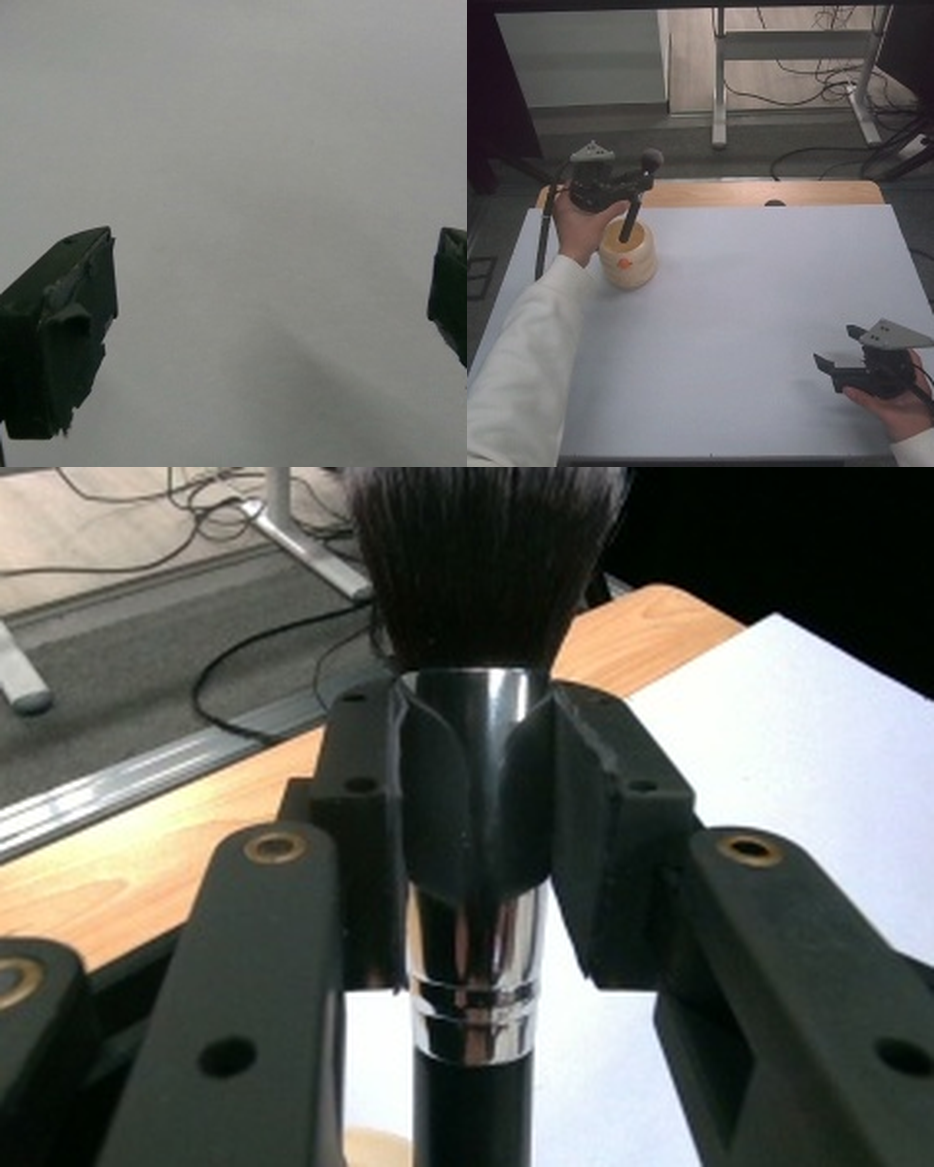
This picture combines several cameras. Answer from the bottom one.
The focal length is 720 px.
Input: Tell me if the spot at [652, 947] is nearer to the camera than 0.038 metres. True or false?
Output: False
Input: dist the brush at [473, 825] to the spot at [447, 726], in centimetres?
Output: 1.4 centimetres
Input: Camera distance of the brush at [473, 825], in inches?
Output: 3.9 inches
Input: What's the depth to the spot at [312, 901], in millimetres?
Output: 70 millimetres
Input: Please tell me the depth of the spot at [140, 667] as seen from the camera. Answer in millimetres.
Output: 1450 millimetres
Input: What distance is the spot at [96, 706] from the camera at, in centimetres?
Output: 134.7 centimetres
